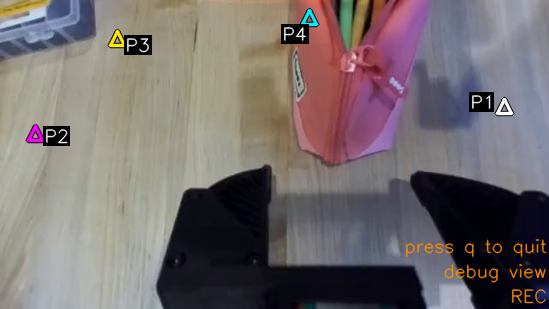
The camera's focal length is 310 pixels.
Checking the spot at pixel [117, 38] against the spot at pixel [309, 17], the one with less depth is the spot at pixel [309, 17].
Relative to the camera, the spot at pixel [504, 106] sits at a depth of 26.0 centimetres.
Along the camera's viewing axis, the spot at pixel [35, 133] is 30.6 centimetres out.
